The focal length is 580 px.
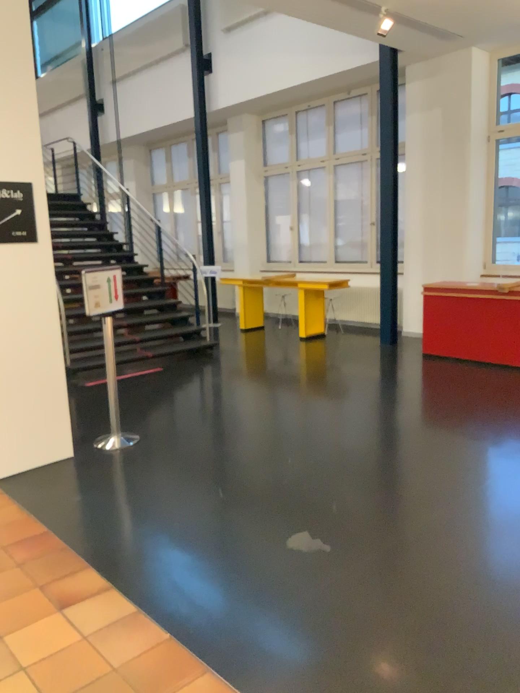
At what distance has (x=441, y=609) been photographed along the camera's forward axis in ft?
7.86

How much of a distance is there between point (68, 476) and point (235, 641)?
2.05 metres

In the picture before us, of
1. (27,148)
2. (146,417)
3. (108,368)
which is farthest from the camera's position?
(146,417)

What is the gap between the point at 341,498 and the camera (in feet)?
11.3

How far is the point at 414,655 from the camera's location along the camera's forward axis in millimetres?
2141

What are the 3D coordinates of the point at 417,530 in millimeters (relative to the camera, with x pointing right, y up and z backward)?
(822, -997, -3018)

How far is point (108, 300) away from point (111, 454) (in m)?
1.16

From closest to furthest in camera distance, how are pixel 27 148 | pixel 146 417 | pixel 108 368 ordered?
pixel 27 148, pixel 108 368, pixel 146 417

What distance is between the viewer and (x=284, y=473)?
3.81 m

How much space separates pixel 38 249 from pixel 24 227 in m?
0.16

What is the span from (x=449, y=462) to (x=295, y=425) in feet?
4.19

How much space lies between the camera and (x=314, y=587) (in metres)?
2.57

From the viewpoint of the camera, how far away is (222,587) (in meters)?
2.60

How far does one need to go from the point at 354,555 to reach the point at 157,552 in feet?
3.22

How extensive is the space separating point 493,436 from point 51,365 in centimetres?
326

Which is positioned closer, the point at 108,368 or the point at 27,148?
the point at 27,148

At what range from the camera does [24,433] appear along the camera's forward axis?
405 cm

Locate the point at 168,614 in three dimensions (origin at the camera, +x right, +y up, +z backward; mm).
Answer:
(-380, -1152, -2426)

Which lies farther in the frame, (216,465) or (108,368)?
(108,368)

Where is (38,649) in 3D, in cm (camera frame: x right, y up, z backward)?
(-86, -120, -225)

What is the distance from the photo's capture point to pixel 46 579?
271 centimetres

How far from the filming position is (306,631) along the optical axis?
229cm
